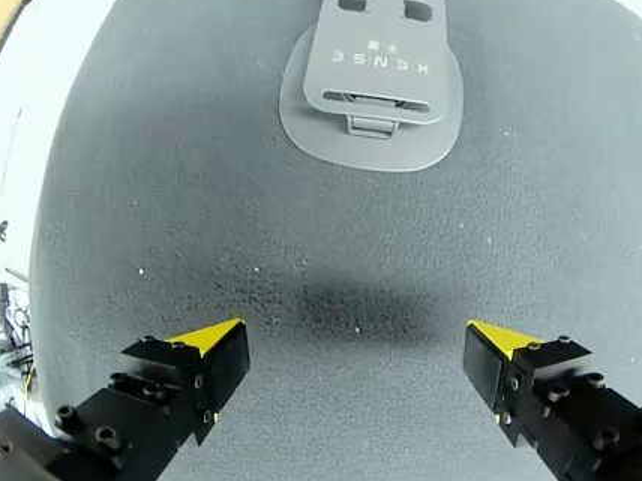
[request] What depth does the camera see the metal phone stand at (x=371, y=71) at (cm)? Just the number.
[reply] 11.1
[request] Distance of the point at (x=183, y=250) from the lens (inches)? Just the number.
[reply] 5.2
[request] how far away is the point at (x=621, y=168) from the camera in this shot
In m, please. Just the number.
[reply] 0.118
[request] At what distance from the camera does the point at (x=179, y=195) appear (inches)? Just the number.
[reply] 5.3
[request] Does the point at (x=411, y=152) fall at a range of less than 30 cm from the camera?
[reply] yes
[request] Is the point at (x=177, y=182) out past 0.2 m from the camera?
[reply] no
